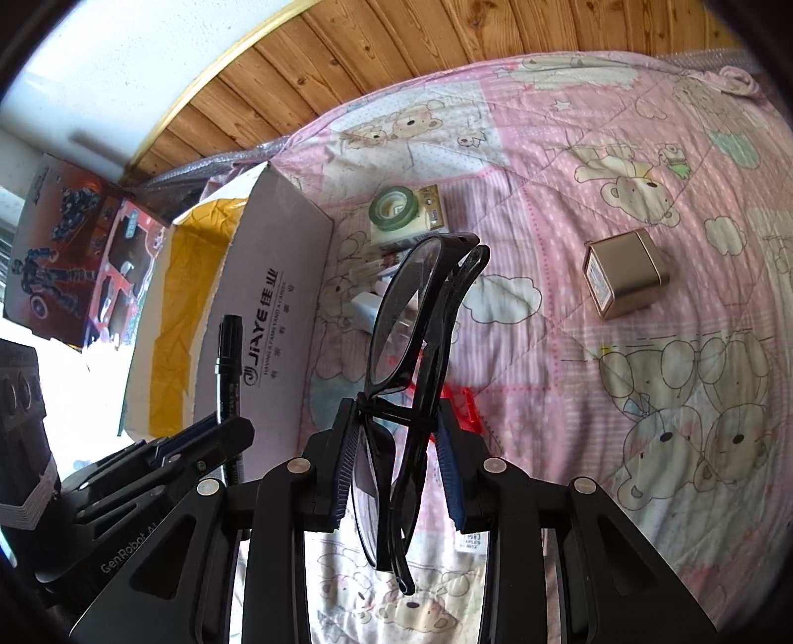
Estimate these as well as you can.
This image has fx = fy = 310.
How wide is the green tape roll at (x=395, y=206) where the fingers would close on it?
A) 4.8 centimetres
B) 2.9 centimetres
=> A
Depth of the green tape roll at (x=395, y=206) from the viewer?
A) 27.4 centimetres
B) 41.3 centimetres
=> A
